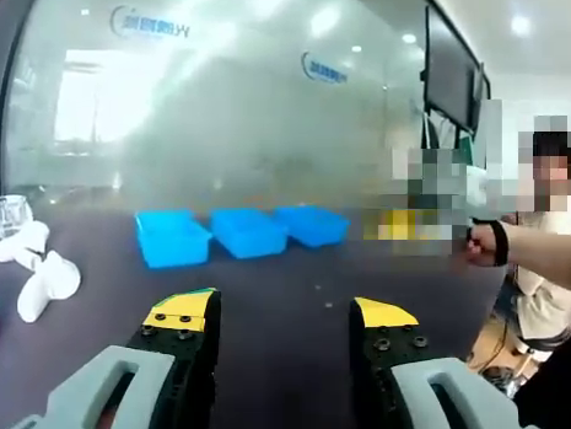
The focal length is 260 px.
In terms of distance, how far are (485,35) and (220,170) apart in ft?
8.720

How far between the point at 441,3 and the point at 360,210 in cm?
189.6

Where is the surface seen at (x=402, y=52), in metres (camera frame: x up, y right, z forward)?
(0.862, 0.638, 1.103)

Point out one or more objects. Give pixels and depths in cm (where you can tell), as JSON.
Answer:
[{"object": "dark bench", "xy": [283, 269], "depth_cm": 46.4}, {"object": "frosted glass wall", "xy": [209, 86]}, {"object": "clear glass cup", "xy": [9, 213]}]

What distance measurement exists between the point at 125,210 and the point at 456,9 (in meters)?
2.560

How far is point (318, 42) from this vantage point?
809mm

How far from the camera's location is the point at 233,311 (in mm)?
320

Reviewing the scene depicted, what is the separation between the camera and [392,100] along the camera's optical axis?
1.132m

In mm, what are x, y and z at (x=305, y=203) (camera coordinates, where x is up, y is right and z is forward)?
(41, 73, 970)

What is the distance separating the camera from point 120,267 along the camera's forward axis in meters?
0.366

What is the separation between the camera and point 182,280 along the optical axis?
0.374 metres

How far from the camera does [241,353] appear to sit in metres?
0.245

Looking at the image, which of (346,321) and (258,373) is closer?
(258,373)

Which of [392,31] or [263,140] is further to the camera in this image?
[392,31]

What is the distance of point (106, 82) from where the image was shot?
0.484 metres

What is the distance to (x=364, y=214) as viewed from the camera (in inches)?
39.57

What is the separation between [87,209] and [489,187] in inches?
33.19
